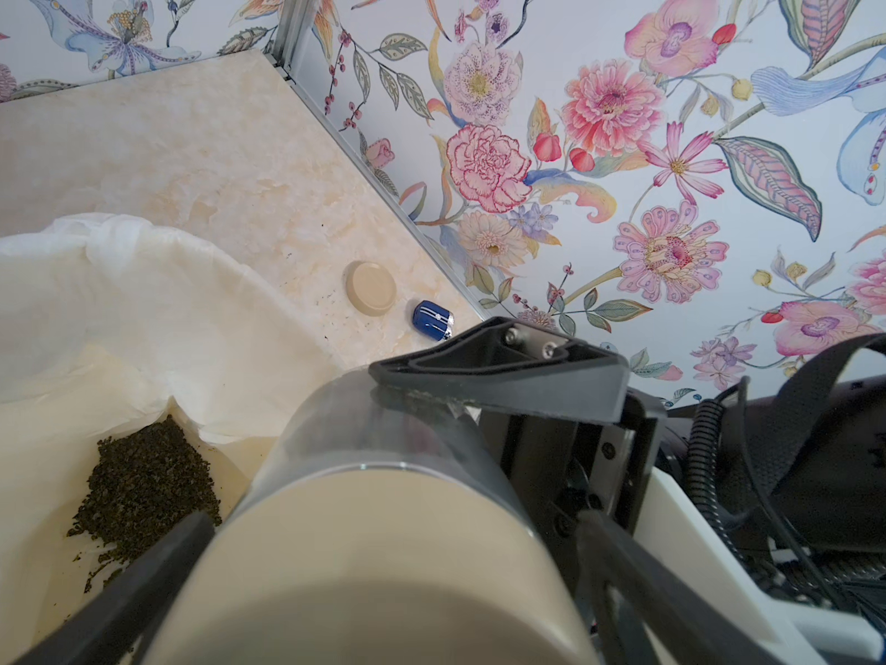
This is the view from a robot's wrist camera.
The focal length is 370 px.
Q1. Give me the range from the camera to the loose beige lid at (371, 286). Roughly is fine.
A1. 0.60 meters

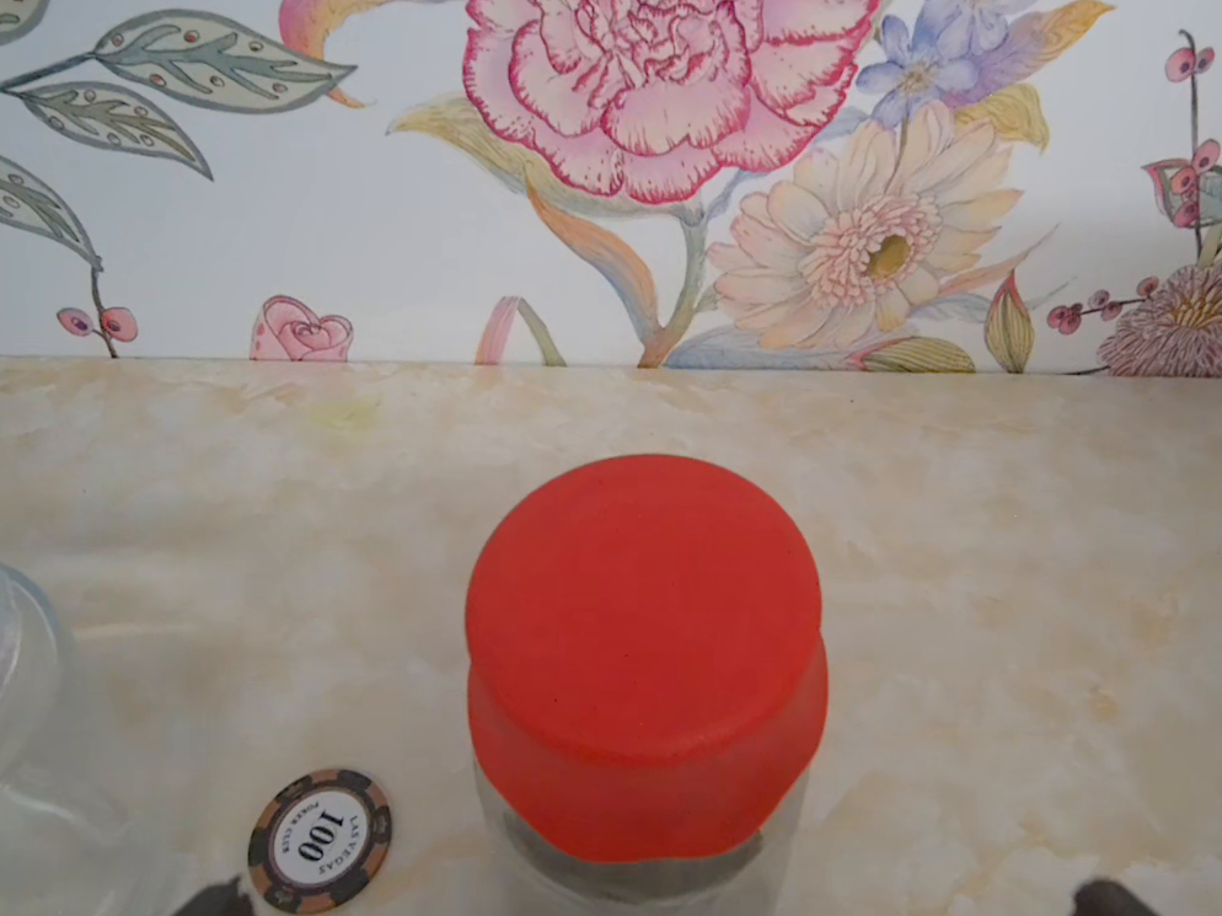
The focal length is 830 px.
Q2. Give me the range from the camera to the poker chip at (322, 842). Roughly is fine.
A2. 0.24 meters

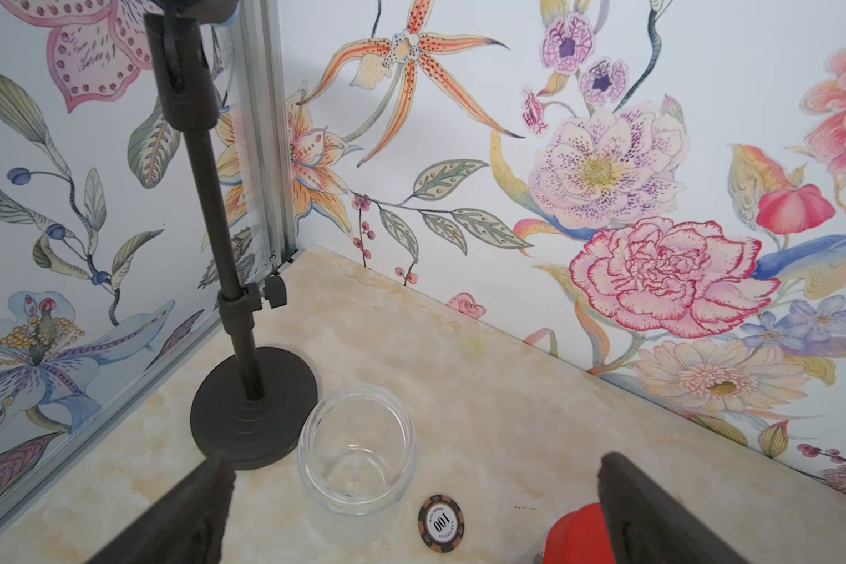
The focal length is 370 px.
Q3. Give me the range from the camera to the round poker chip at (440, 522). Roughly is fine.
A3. 0.32 meters

